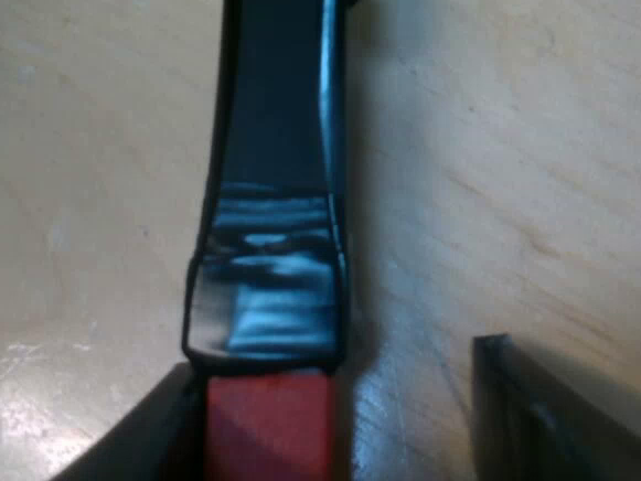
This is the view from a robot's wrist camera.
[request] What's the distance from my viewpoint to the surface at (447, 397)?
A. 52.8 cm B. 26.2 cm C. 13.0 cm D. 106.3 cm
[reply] C
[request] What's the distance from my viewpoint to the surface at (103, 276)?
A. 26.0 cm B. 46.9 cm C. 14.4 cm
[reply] C
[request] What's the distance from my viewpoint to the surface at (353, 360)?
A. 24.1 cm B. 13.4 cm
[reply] B
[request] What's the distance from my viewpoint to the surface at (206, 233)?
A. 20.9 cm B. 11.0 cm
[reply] B
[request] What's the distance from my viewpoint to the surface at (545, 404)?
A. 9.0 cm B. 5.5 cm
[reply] A
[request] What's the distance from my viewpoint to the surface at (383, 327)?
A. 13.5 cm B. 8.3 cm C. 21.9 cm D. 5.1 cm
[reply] A
